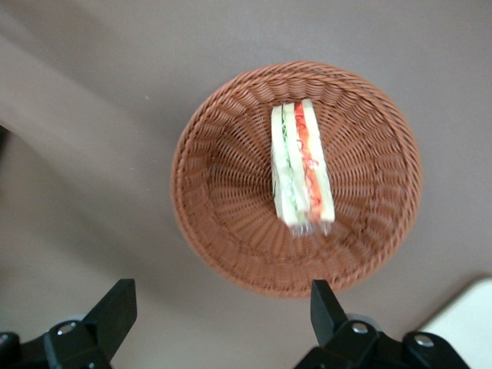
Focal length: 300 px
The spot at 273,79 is 0.056 metres above the tabletop.
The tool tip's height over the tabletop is 0.255 metres.
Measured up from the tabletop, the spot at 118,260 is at 0.000 metres.
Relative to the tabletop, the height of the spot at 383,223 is 0.037 metres.
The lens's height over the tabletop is 0.395 metres.
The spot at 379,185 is 0.018 metres above the tabletop.
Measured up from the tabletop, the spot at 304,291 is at 0.050 metres.
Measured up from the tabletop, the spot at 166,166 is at 0.000 metres.
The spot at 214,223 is 0.020 metres above the tabletop.
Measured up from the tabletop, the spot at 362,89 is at 0.058 metres.
